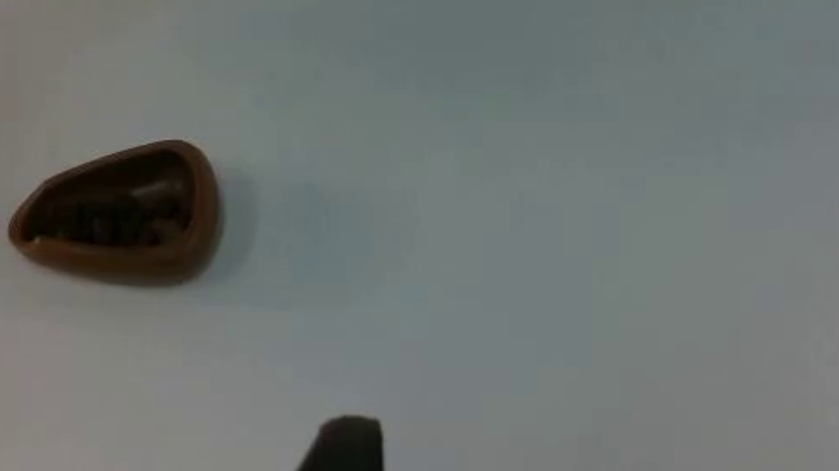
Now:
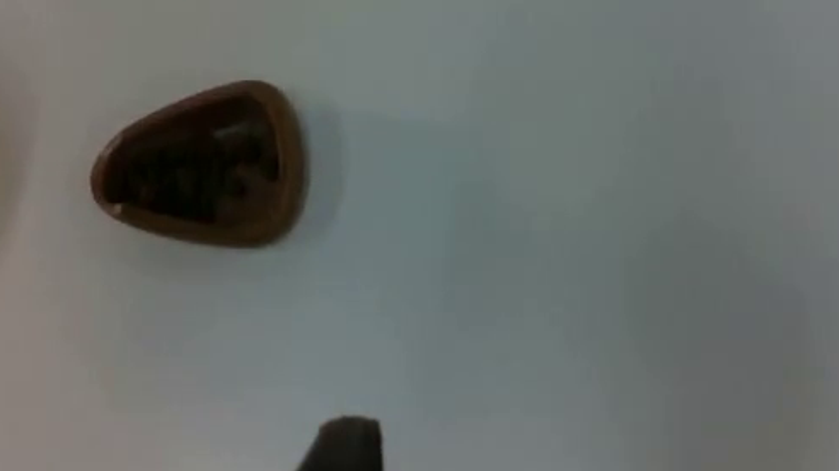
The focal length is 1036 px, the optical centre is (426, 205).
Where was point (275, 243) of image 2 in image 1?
[183, 283]
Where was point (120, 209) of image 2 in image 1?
[38, 241]
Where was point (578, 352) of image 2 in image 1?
[478, 359]
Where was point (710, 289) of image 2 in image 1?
[597, 303]
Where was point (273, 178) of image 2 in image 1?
[188, 226]
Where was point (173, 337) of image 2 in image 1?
[74, 364]
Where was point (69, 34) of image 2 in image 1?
[4, 127]
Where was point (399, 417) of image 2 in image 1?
[302, 424]
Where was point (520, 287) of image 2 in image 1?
[422, 309]
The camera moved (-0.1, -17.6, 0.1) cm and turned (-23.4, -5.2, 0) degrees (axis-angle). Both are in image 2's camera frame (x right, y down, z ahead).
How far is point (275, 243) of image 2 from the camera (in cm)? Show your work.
Match in image 1: (183, 283)
Lens distortion: small
With the camera's turn undone = (183, 283) rotated by (23.4, 5.2, 0) degrees = (271, -151)
Shift in y = -151 - 243 = -394 px
Pixels from centre = -151 - 205 = -356 px
Depth = (focal length * move down - pixels from centre * move ahead) / shift = (1036 * (-17.6) - (-356) * 0.1) / (-394) = (-18233.6 - (-35.6)) / (-394) = -18198 / (-394) = 46.2 cm
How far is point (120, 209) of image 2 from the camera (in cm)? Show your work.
Match in image 1: (38, 241)
Lens distortion: small
With the camera's turn undone = (38, 241) rotated by (23.4, 5.2, 0) degrees = (119, -196)
Shift in y = -196 - 209 = -405 px
Pixels from centre = -196 - 205 = -401 px
Depth = (focal length * move down - pixels from centre * move ahead) / shift = (1036 * (-17.6) - (-401) * 0.1) / (-405) = (-18233.6 - (-40.1)) / (-405) = -18193.5 / (-405) = 44.9 cm
